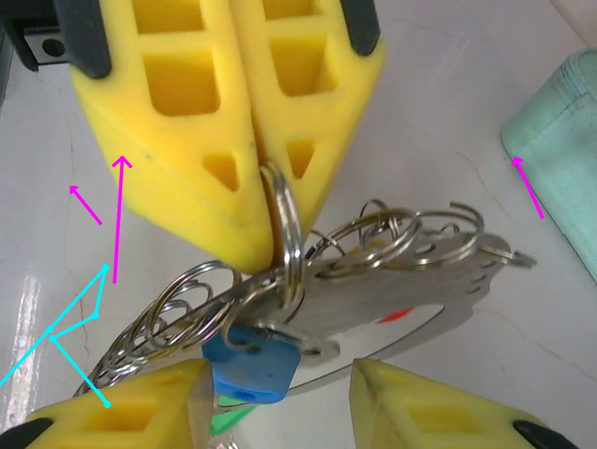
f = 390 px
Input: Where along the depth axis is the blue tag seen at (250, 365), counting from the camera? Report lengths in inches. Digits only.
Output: 3.7
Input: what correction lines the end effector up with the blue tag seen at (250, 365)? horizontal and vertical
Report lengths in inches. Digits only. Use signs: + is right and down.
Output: (-0.3, -0.1)
